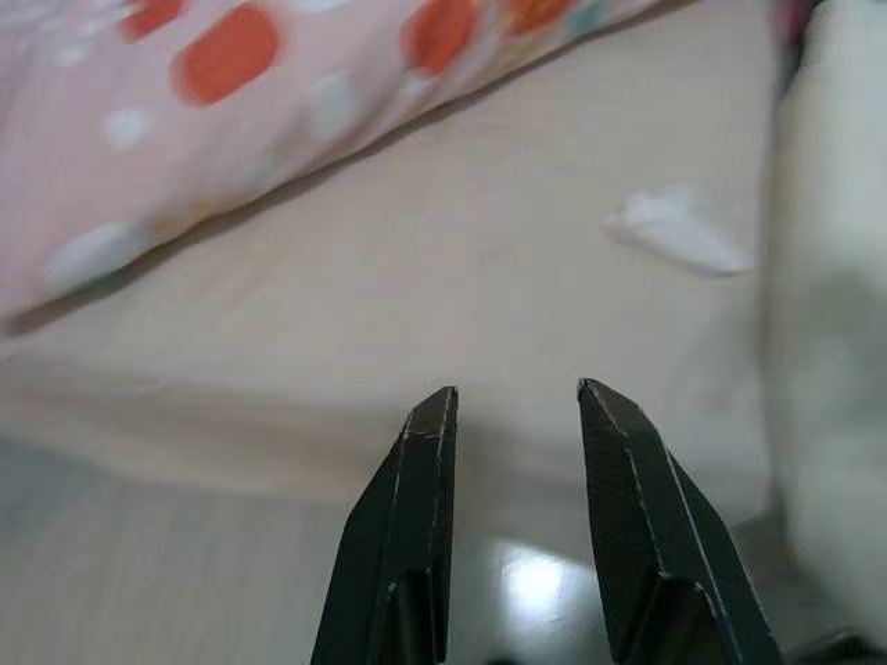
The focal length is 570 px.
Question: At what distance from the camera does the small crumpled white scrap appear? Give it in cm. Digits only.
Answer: 35.2

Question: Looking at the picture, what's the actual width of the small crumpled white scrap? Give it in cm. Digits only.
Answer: 4.5

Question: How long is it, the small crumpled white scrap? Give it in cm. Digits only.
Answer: 8.4

